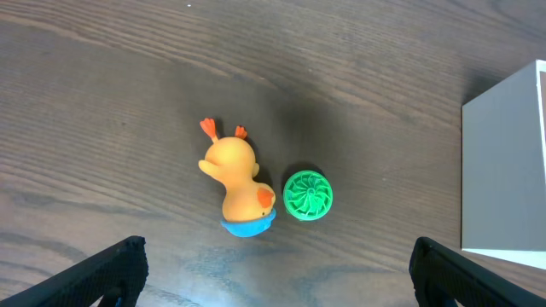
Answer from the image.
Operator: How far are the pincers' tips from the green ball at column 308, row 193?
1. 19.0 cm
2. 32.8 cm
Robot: 1.
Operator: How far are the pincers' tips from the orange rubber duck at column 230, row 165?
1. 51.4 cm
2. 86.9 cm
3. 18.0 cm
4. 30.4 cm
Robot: 3.
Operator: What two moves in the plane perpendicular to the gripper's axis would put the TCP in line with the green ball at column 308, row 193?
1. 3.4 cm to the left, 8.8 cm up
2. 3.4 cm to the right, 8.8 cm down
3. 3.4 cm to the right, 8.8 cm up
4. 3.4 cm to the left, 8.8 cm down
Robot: 2.
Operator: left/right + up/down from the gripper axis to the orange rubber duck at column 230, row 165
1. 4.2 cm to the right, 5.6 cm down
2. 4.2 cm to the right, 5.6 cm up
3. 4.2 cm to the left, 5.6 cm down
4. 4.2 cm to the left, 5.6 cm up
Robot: 3.
